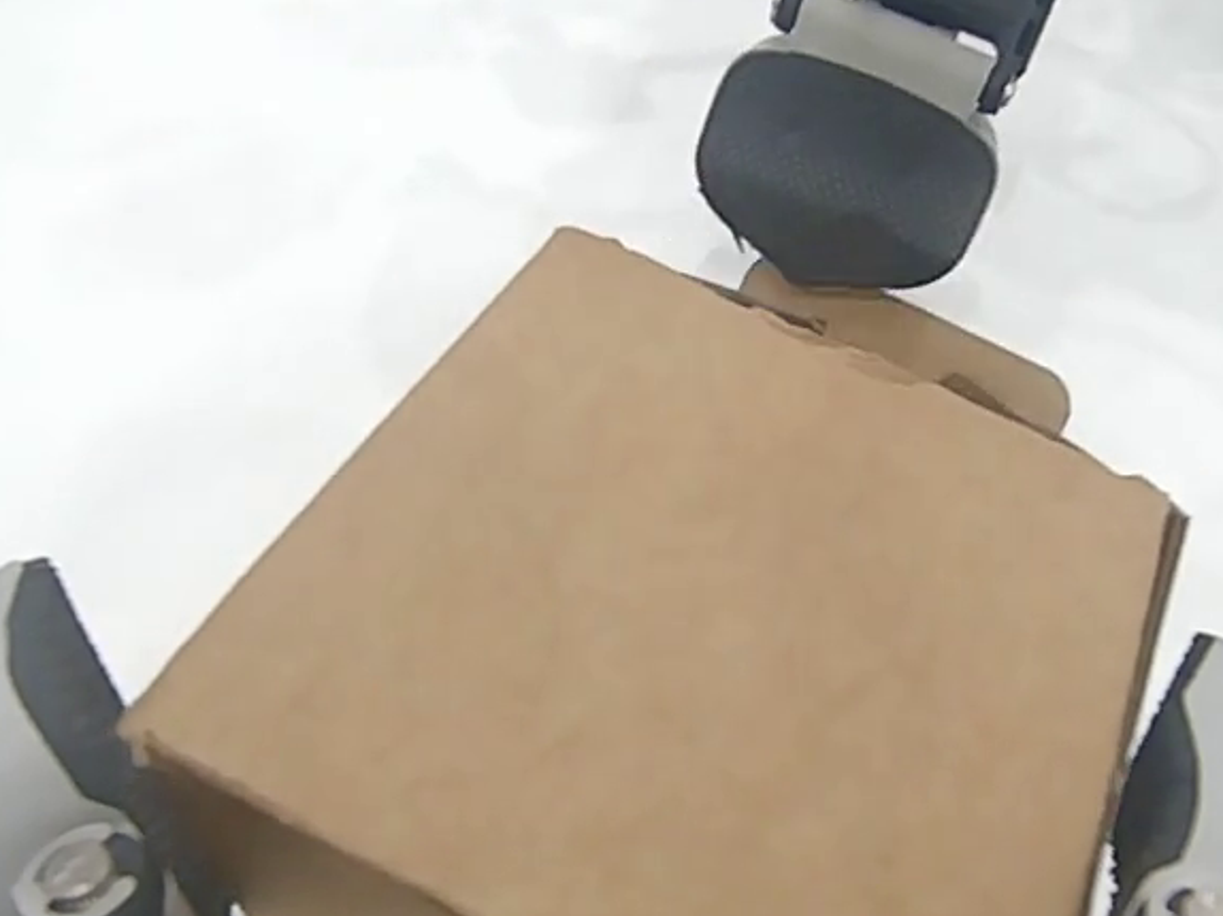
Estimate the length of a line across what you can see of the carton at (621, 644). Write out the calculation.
Actual size ≈ 8.0 cm
Edge pixels: (333, 478), (1085, 913)
Size in the image = √((1085 - 333)² + (913 - 478)²) = 869 px
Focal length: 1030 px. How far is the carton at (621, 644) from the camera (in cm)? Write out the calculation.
Depth = focal length × actual size / size in the image = 1030 × 8.0 / 869 = 9.5 cm
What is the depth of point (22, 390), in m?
0.201
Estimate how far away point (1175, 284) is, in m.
0.277
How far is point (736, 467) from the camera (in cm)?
10.6
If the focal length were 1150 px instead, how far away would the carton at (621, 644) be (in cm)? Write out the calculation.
Depth = focal length × actual size / size in the image = 1150 × 8.0 / 869 = 10.6 cm
